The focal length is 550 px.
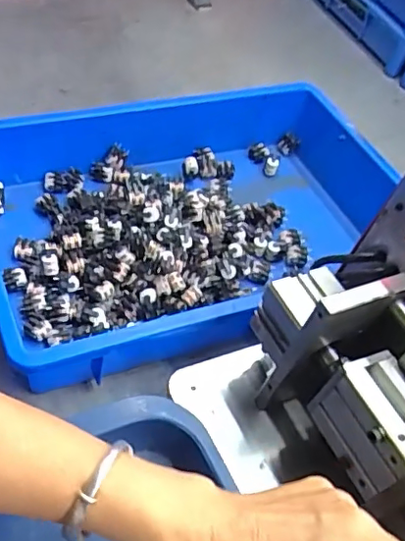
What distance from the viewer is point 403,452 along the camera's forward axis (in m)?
0.327

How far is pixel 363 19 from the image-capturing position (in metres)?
0.905

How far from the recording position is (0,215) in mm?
566

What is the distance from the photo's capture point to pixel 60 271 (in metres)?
0.507

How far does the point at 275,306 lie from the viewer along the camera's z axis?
1.274ft

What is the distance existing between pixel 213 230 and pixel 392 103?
398mm

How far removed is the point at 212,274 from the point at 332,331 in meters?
0.176

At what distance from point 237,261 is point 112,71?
382 mm

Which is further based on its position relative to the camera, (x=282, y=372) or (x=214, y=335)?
(x=214, y=335)

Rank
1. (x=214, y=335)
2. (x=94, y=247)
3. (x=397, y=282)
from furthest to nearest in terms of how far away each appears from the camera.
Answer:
(x=94, y=247)
(x=214, y=335)
(x=397, y=282)

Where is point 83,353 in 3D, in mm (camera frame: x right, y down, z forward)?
(-89, 63, 398)

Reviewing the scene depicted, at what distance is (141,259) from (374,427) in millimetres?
261

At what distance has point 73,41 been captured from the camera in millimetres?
824

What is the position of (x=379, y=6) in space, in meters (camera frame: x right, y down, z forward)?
(0.241, -0.366, 0.872)

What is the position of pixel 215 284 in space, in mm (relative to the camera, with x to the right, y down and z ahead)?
(10, 15, 534)

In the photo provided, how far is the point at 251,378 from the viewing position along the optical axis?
0.466 metres

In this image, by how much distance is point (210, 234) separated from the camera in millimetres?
573

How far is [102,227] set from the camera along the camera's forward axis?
21.31 inches

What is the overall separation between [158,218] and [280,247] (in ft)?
0.446

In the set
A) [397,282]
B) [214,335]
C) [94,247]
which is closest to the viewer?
[397,282]

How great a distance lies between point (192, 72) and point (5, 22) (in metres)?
0.290

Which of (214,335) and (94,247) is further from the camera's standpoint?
(94,247)

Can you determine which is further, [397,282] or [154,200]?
[154,200]
